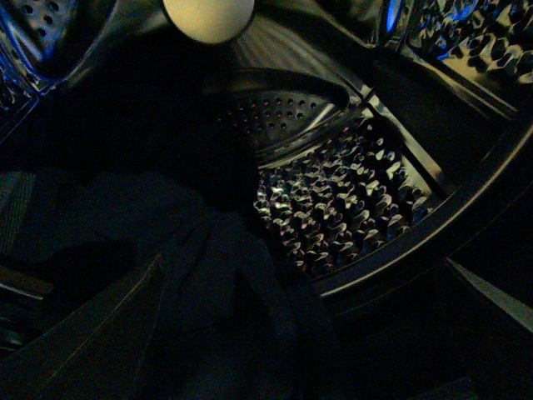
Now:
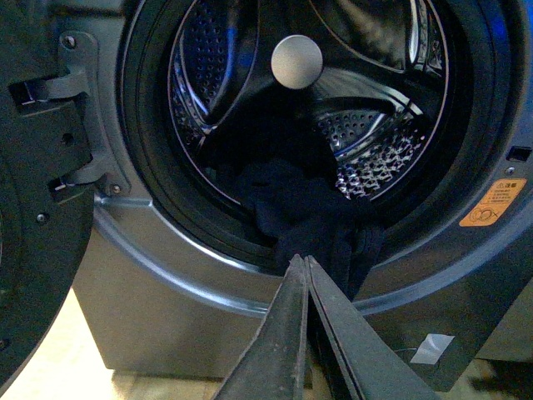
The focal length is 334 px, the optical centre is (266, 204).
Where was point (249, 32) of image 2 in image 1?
out of view
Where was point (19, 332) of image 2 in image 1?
out of view
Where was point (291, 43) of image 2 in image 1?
out of view
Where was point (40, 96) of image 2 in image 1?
out of view
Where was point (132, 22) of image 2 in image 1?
out of view
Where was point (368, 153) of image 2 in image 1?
[304, 156]
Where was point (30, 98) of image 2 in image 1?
out of view
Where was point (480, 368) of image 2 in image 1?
out of view
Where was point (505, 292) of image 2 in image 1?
out of view
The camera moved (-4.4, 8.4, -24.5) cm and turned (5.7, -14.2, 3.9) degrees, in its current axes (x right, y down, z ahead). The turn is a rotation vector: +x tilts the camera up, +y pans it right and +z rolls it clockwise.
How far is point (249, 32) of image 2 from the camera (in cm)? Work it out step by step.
In image 1: out of view, so can't triangulate
Depth ≈ 67.5 cm
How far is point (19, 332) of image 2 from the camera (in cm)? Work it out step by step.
In image 1: out of view, so can't triangulate
Depth ≈ 31.1 cm
